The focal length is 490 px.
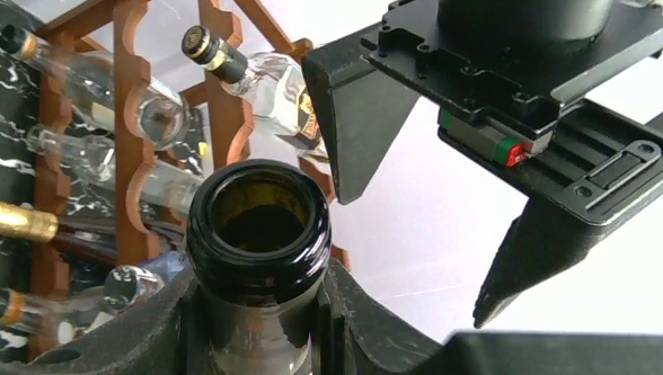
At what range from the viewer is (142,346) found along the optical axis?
0.074 m

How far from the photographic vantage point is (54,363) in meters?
0.062

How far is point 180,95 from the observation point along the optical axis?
2.203 feet

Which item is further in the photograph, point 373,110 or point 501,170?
point 373,110

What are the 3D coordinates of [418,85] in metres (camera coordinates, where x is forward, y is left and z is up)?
(0.170, -0.029, 0.035)

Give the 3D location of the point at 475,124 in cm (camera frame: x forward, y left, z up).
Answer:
(15.8, -4.4, 2.0)

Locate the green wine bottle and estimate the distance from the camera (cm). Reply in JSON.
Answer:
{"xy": [259, 229], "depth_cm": 11.1}

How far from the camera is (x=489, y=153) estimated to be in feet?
0.510

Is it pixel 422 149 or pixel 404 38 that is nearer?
pixel 404 38

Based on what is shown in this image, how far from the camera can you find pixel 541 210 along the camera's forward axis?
0.487 feet

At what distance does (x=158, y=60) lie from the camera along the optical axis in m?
0.747

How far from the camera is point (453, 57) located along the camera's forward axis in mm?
171

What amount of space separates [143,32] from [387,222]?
0.449 metres

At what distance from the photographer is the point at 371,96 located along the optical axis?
22.9 cm

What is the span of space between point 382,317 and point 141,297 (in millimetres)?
290

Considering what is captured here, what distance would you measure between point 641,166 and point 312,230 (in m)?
0.112

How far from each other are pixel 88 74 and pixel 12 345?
0.307m

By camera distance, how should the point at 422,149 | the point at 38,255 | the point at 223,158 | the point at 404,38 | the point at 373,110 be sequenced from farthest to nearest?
1. the point at 422,149
2. the point at 38,255
3. the point at 223,158
4. the point at 373,110
5. the point at 404,38
